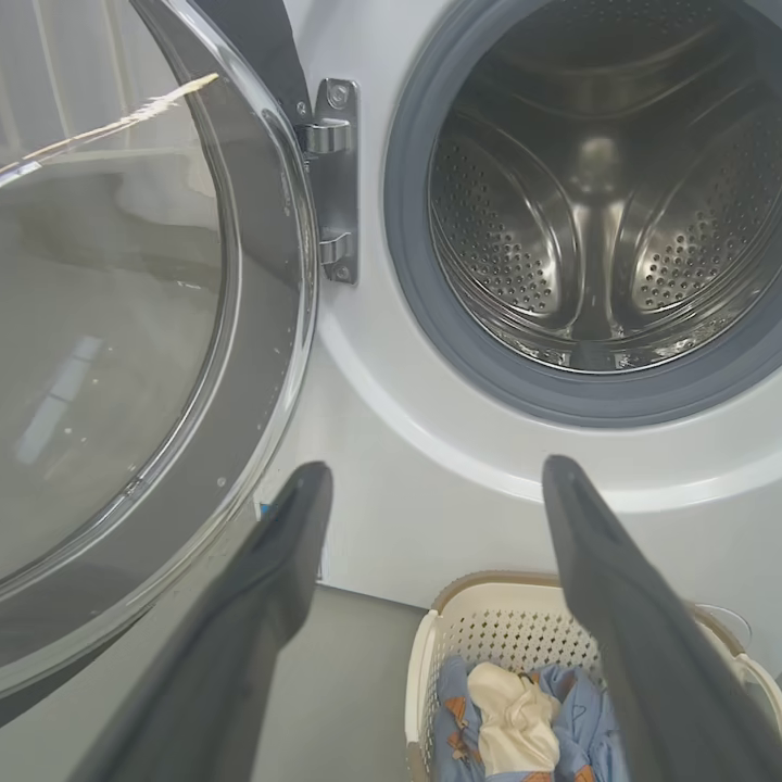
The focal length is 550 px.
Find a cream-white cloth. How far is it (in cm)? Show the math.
Pixel: (517, 707)
Endpoints: (482, 719), (556, 714)
Apparent span = sqrt((556 - 482)^2 + (719 - 714)^2) = 74 px
Actual span ≈ 6.3 cm
Depth = focal length * actual span / apparent span = 550 * 6.3 / 74 = 46.8 cm
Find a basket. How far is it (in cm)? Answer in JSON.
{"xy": [502, 622], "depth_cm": 53.4}
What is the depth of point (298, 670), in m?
0.54
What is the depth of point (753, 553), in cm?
47.2
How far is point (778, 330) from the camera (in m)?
0.38
